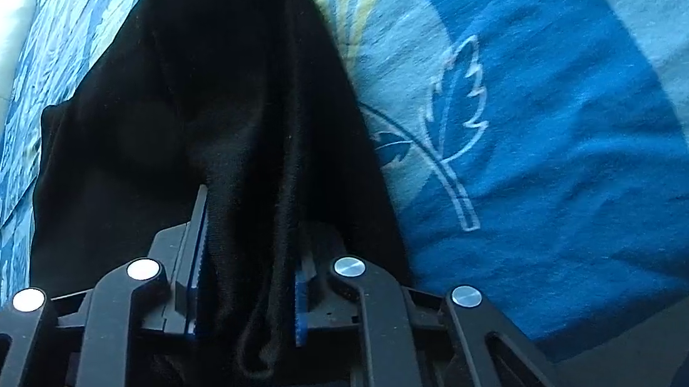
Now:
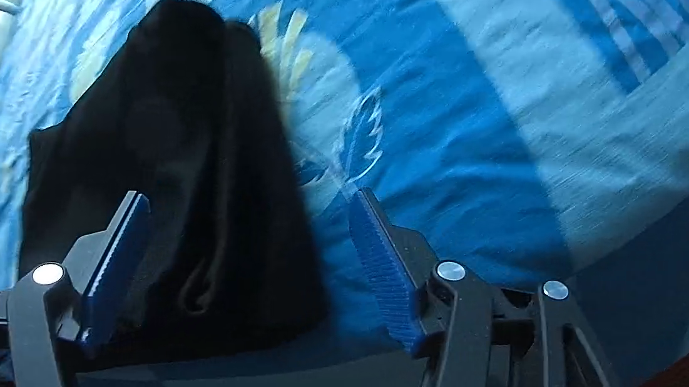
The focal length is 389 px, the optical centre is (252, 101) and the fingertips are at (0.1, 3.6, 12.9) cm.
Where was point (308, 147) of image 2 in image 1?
[384, 116]
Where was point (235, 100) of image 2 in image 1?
[298, 42]
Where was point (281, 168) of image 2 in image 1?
[357, 141]
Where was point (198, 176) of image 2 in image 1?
[252, 150]
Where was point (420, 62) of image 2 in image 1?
out of view
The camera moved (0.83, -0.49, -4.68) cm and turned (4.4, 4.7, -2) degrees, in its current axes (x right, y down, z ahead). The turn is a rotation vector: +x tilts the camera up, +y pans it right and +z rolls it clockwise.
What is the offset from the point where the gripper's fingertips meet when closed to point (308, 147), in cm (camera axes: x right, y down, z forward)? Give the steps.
In image 1: (384, 116)
Lens distortion: too large to triangulate
Depth: about 17.7 cm
Right of the camera = (x - centre x) * depth / focal length = (308 - 252) * 17.7 / 389 = 2.5 cm
Down from the camera = (y - centre y) * depth / focal length = (147 - 101) * 17.7 / 389 = 2.1 cm
From the fingertips = (right, down, depth) - fingertips = (2.5, 2.1, 17.7) - (0.1, 3.6, 12.9) = (2.4, -1.5, 4.8) cm
Between the fingers? no
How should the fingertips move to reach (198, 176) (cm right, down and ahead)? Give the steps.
In image 1: (252, 150)
Lens distortion: too large to triangulate
Depth: about 17.7 cm
Right of the camera = (x - centre x) * depth / focal length = (198 - 252) * 17.7 / 389 = -2.5 cm
Down from the camera = (y - centre y) * depth / focal length = (176 - 101) * 17.7 / 389 = 3.4 cm
From the fingertips = (right, down, depth) - fingertips = (-2.5, 3.4, 17.7) - (0.1, 3.6, 12.9) = (-2.6, -0.2, 4.8) cm
Between the fingers? no
